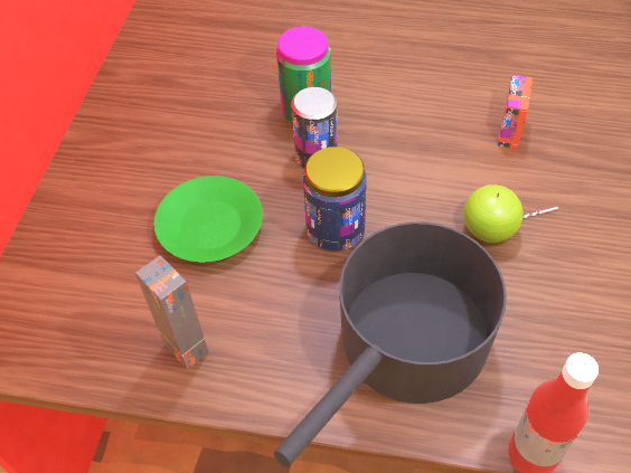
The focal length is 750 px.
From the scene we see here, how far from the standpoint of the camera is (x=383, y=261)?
3.300ft

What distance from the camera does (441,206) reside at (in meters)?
1.115

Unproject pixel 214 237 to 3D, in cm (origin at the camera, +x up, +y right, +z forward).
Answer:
(-0.1, -14.6, 109.0)

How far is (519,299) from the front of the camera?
1.018 metres

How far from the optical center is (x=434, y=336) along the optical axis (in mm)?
986

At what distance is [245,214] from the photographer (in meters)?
1.107

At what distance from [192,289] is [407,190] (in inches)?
13.86

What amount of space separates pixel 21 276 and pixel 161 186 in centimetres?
23.7

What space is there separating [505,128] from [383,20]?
14.27 inches

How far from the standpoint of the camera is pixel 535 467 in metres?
0.854

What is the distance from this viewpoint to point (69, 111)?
4.037 feet

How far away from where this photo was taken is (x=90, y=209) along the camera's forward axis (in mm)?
1133

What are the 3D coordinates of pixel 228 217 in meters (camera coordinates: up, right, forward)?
(0.028, -0.128, 1.111)

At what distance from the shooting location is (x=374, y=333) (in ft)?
3.250

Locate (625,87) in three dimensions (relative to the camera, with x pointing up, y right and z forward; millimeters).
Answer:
(252, 527, 1250)
